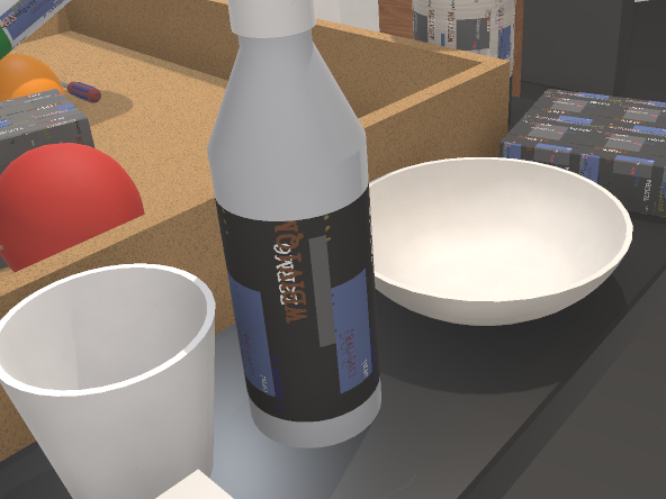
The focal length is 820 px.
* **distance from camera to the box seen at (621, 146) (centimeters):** 51.0
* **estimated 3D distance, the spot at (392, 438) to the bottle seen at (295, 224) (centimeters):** 11.5
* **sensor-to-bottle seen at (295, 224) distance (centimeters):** 29.9
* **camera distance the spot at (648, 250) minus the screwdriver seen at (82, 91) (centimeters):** -26.5
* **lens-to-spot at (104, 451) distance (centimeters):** 29.6
